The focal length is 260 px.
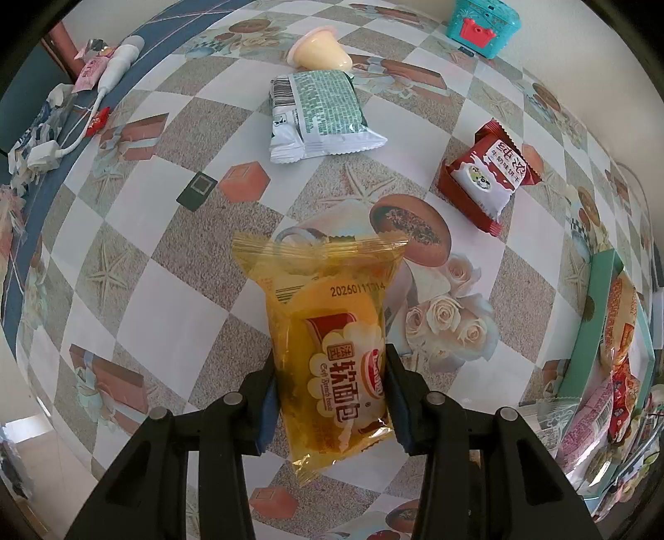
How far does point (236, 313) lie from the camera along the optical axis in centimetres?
13.0

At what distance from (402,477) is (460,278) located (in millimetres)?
130

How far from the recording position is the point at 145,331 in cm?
12.5

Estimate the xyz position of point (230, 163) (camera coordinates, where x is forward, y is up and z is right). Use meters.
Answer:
(0.140, 0.077, -0.063)

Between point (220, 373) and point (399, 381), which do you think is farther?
point (220, 373)

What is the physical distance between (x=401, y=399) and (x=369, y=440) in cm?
2.8

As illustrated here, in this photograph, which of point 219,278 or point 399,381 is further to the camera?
point 219,278

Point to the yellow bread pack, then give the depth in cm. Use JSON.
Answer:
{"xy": [332, 353], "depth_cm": 8.8}

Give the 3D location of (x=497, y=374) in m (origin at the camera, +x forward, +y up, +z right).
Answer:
(0.134, -0.058, 0.109)

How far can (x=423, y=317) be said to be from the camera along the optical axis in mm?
135

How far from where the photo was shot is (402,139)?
0.487 ft

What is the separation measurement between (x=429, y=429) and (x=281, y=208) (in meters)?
0.128

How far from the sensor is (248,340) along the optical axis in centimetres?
12.9

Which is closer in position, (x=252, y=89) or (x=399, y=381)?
(x=399, y=381)

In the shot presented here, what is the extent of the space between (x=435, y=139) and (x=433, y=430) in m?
0.177

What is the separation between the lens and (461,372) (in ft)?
0.436

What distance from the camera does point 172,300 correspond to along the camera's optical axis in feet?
0.421

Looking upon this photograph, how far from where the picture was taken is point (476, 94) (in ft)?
0.531
